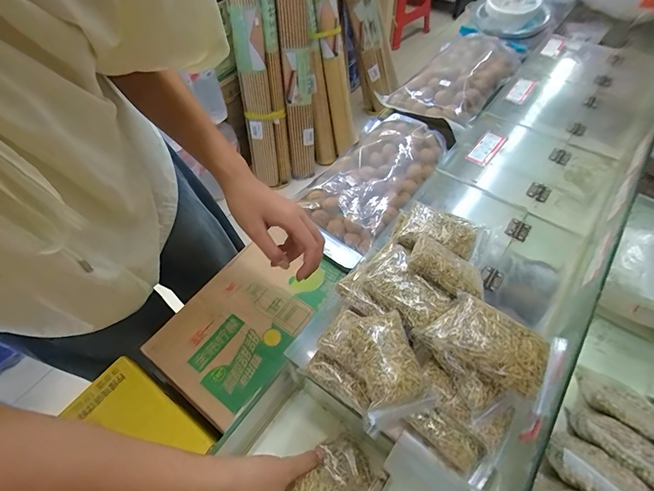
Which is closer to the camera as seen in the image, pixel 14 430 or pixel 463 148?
pixel 14 430

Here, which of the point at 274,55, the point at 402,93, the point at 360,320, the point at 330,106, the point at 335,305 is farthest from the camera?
the point at 330,106

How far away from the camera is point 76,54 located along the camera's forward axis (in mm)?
223

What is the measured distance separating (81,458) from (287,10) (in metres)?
1.337

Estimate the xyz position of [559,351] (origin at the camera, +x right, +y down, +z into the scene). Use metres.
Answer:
(0.216, 0.098, 0.328)

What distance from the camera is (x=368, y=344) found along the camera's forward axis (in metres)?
0.349

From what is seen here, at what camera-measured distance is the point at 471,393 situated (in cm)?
33.8

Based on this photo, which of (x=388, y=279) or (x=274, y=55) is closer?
(x=388, y=279)

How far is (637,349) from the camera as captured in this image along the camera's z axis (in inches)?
14.16

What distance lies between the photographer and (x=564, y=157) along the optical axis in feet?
2.002

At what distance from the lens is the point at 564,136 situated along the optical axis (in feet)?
2.166

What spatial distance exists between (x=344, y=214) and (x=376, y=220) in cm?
5.6

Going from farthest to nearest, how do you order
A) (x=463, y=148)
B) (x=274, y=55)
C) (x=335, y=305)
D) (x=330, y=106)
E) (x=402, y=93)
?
(x=330, y=106) > (x=274, y=55) > (x=402, y=93) > (x=463, y=148) > (x=335, y=305)

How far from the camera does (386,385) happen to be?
326mm

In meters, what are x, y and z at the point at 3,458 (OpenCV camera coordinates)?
(-0.224, 0.148, 0.246)

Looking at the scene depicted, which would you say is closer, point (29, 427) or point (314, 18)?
point (29, 427)

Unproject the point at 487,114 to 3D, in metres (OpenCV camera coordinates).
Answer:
(0.322, -0.262, 0.710)

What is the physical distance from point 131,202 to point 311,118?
122.6cm

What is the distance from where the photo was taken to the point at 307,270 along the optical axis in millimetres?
403

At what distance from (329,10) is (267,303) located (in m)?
1.165

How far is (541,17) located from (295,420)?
1145mm

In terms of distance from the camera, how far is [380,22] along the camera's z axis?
1.633 meters

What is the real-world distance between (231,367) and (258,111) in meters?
1.084
